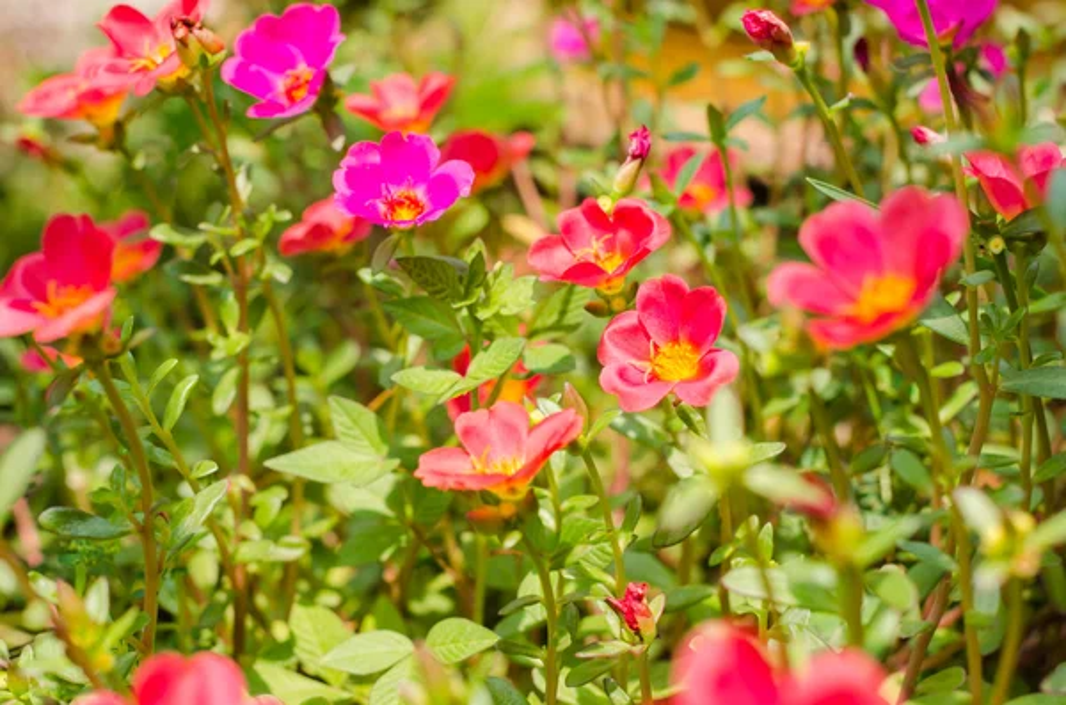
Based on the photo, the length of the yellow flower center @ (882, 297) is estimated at 1.1cm.
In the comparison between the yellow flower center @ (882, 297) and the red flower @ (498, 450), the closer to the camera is the yellow flower center.
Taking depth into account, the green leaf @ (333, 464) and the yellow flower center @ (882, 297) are 13.8cm apart.
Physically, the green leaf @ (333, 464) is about 2.7cm in length.
